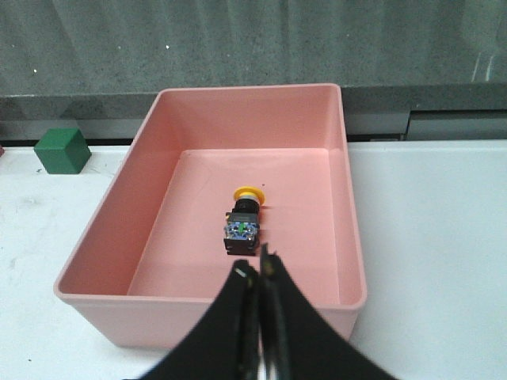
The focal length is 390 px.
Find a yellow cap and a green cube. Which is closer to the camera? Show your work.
Yellow cap: pixel (245, 190), depth ≈ 46.7 cm
Green cube: pixel (62, 150), depth ≈ 54.7 cm
Depths: 46.7 < 54.7
Answer: yellow cap
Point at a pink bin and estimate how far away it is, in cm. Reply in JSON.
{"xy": [146, 268], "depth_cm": 43.8}
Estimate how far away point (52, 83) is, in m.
0.590
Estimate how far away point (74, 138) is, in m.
0.567
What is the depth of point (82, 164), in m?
0.586
